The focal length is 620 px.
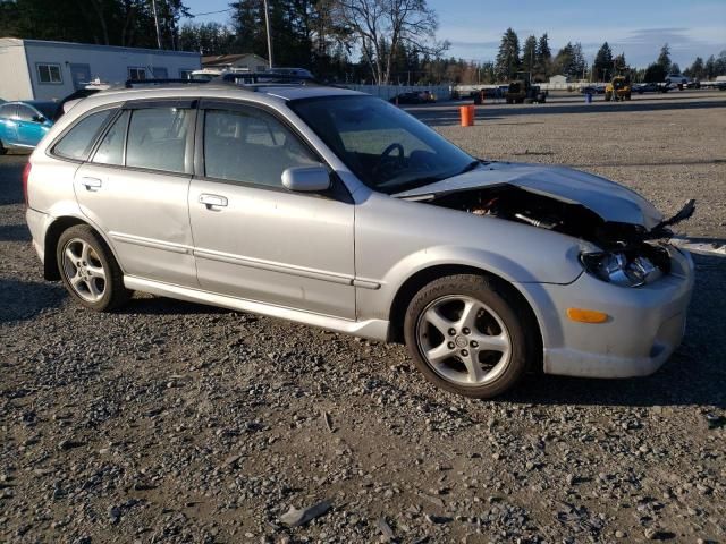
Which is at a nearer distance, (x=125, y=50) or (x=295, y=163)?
(x=295, y=163)

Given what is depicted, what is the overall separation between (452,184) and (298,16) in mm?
78211

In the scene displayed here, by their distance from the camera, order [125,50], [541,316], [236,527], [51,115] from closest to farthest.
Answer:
[236,527] → [541,316] → [51,115] → [125,50]

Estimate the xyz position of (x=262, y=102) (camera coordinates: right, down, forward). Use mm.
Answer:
(-652, -1101, 4000)

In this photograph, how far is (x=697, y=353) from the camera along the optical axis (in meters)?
3.97

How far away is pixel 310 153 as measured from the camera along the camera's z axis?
150 inches

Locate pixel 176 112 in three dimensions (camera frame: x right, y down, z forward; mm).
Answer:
(-1320, -1127, 4355)

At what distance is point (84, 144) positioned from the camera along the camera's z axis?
4812mm

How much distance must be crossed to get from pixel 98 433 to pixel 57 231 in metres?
2.42

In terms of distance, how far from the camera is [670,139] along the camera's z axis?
1750 centimetres

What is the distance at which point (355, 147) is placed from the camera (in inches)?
159

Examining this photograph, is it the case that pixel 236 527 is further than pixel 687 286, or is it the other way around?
pixel 687 286

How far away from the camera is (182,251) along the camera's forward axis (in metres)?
4.30

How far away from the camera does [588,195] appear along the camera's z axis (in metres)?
3.85

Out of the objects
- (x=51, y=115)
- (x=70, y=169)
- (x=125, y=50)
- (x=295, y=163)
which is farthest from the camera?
(x=125, y=50)

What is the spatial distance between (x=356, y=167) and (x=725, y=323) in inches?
114

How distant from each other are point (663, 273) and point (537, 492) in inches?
60.4

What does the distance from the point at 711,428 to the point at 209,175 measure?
3.32 meters

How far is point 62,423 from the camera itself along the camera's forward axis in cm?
335

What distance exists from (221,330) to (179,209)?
964mm

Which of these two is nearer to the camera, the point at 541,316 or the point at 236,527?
the point at 236,527

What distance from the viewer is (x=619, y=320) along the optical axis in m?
3.10

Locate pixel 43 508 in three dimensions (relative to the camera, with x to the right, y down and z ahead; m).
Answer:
(-1.39, 1.03, 2.67)
